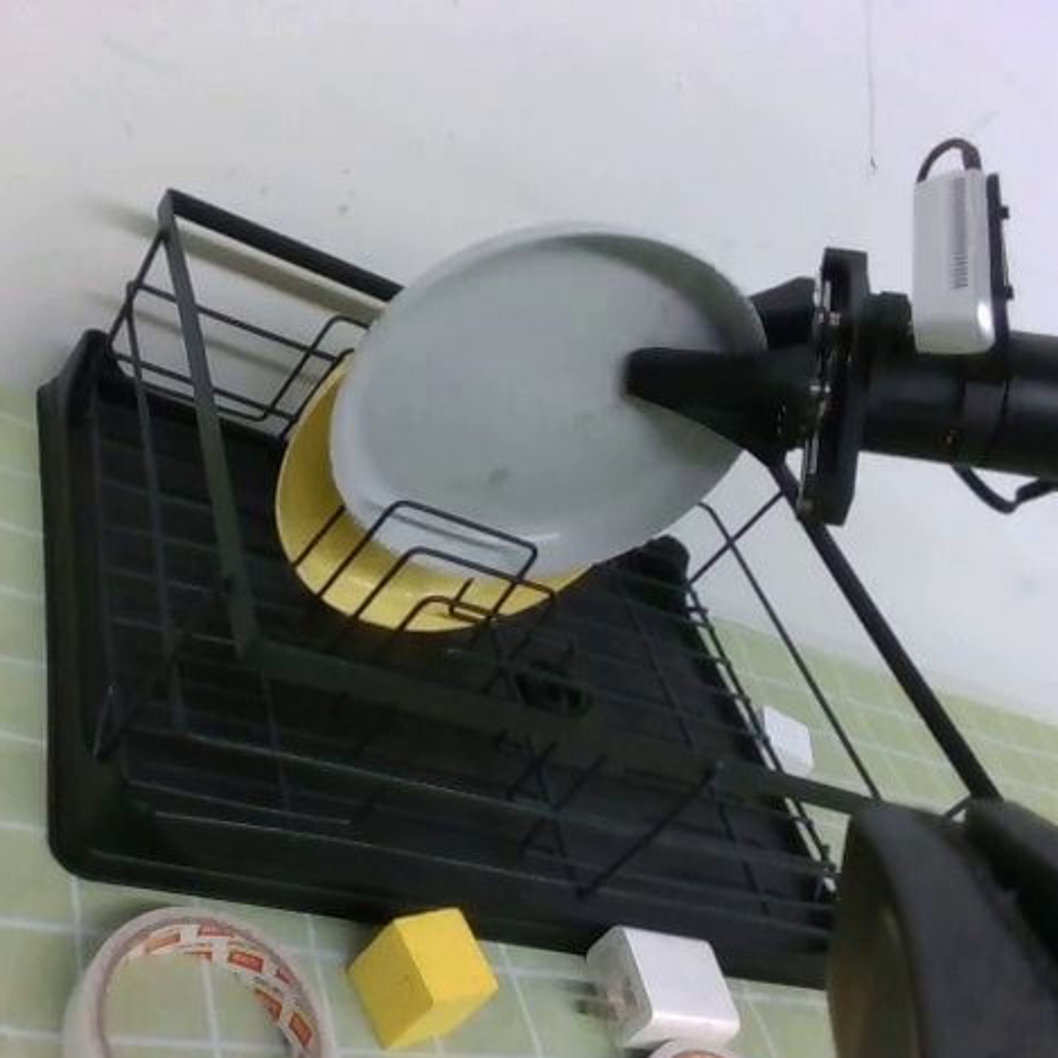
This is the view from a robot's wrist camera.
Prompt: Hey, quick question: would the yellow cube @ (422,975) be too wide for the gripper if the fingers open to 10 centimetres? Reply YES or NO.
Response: NO

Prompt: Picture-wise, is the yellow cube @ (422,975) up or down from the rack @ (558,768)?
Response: Down

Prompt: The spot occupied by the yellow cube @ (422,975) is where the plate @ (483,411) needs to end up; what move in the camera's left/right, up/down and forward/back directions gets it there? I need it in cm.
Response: Left: 2.7 centimetres, then down: 22.2 centimetres, then back: 8.5 centimetres

